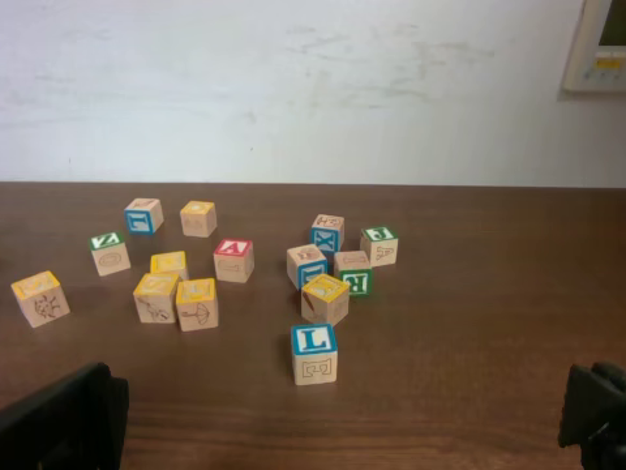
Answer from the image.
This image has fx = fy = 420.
The spot at (150,276) appears at a camera distance of 0.373 m.
In camera coordinates, the spot at (463,298) has a depth of 0.396 m.
Out of the spot at (321,397) and the spot at (55,404), closest to the camera is the spot at (55,404).
The depth of the spot at (215,95) is 0.574 m.
